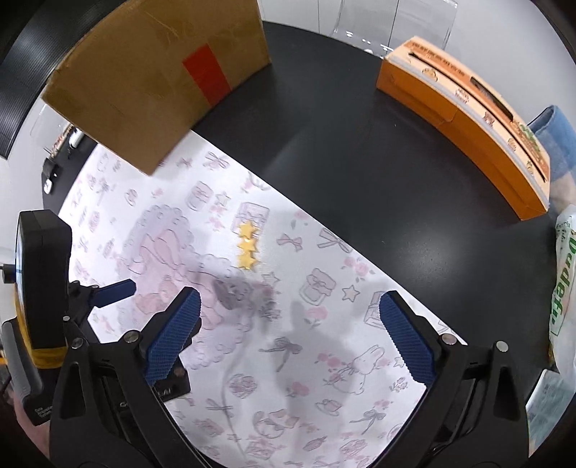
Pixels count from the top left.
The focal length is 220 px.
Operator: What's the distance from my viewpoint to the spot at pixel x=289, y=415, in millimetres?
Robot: About 209 mm.
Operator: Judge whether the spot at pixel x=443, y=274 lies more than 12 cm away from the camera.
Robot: yes
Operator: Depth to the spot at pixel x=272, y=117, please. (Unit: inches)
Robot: It's 11 in away.
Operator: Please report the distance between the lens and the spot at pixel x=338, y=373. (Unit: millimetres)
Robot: It's roughly 216 mm from the lens.
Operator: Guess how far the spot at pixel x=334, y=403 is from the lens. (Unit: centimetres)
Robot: That's 21 cm.
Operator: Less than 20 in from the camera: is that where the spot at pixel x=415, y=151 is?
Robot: yes
